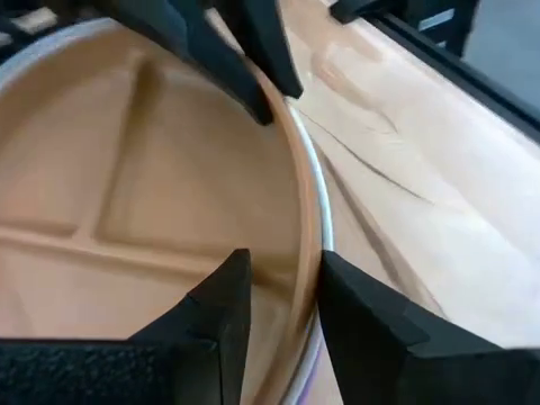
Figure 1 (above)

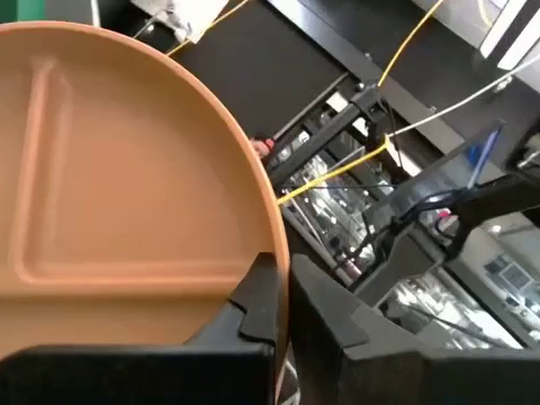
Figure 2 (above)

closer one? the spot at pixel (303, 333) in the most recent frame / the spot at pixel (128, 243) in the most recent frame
spot at pixel (303, 333) in the most recent frame
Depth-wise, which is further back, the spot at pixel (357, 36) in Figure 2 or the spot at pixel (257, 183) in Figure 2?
spot at pixel (357, 36) in Figure 2
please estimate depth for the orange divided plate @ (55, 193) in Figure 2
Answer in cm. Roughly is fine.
13
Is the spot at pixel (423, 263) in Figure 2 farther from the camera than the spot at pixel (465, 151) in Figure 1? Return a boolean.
true
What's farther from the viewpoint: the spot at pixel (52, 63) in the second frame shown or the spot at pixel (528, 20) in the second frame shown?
spot at pixel (528, 20) in the second frame shown
